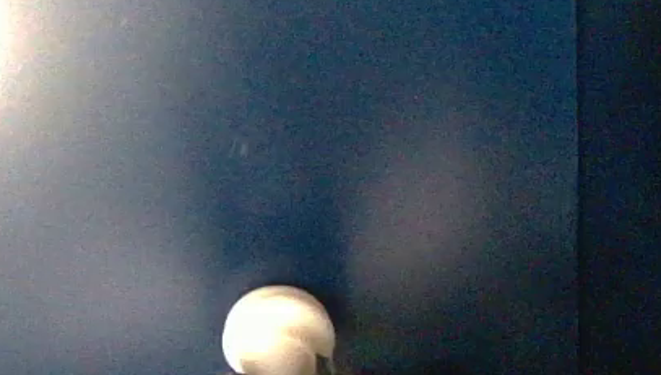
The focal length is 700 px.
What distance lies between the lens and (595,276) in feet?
0.324

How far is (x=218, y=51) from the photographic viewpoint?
8.2 centimetres

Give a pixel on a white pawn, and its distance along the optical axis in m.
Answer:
[280,340], 0.096 m

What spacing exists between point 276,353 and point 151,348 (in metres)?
0.021

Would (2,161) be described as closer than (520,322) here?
Yes

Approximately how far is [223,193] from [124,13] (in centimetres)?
2.7

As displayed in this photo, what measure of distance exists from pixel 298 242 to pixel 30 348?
43mm

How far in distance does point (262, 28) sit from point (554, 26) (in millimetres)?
36

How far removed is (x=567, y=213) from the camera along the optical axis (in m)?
0.101

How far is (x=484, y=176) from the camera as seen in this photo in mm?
97

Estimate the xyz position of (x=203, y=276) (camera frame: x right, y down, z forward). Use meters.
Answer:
(-0.018, 0.013, 0.098)

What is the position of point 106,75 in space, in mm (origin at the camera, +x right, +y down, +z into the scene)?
(-27, -13, 82)

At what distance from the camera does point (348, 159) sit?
92 mm

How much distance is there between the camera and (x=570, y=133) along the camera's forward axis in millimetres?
95

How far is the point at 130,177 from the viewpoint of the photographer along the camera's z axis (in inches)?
3.50

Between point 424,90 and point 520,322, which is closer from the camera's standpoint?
point 424,90

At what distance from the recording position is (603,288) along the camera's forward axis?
0.097 m
